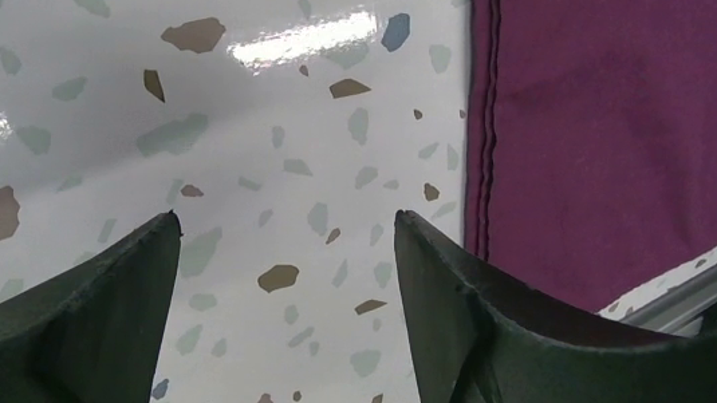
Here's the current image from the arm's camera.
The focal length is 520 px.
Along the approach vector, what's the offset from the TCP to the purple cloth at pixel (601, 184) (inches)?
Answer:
Around 3.8 inches forward.
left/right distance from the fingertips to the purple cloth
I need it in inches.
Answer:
6.9 inches to the right to line up with the purple cloth.
